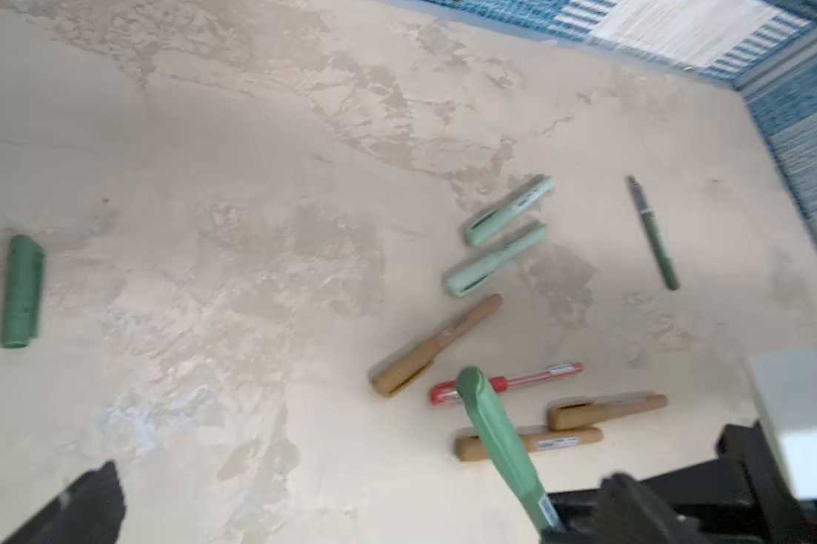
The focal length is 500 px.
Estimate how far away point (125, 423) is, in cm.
27.5
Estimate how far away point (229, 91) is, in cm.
38.8
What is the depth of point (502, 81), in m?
0.54
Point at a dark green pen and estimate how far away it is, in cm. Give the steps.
Position in the image: (644, 209)
Edge pixels: (631, 176), (674, 289)
Size in the image = sqrt((674 - 631)^2 + (289 - 176)^2) = 121 px
Actual size: about 12.2 cm
Depth = focal length * actual size / size in the image = 500 * 12.2 / 121 = 50.4 cm
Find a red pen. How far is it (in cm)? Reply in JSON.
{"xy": [441, 394], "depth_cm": 35.1}
